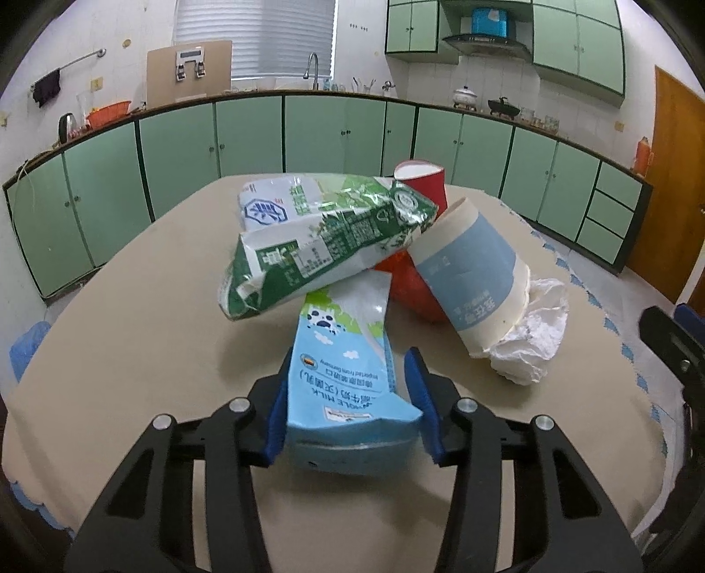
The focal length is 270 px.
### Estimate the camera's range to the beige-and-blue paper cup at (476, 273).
13.5 cm

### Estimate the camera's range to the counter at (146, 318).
17.0 cm

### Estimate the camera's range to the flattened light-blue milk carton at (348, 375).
11.3 cm

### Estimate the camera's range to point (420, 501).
9.3 cm

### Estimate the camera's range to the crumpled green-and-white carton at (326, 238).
14.1 cm

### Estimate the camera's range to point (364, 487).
9.9 cm

